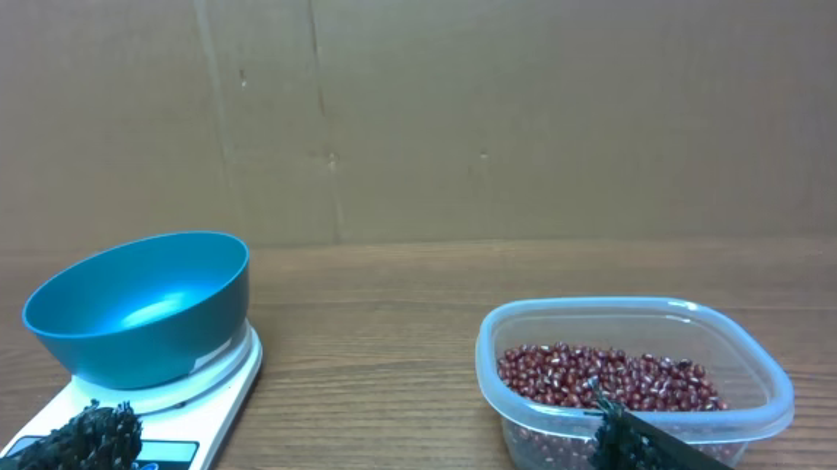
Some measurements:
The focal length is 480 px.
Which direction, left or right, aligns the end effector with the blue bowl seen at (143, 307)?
The blue bowl seen at (143, 307)? left.

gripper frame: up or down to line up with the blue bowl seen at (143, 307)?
In the end effector's frame, pointing straight at the blue bowl seen at (143, 307) requires the gripper to move down.

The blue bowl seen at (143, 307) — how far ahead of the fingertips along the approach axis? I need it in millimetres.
Roughly 306 millimetres ahead of the tips.

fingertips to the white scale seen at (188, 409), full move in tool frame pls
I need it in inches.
It's 5.3 inches to the left, 6.7 inches down and 7.6 inches forward in the gripper's frame.

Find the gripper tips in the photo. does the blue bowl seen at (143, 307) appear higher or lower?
In the photo, the blue bowl seen at (143, 307) appears higher than the gripper tips.

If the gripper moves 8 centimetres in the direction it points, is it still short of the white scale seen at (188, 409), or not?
Yes

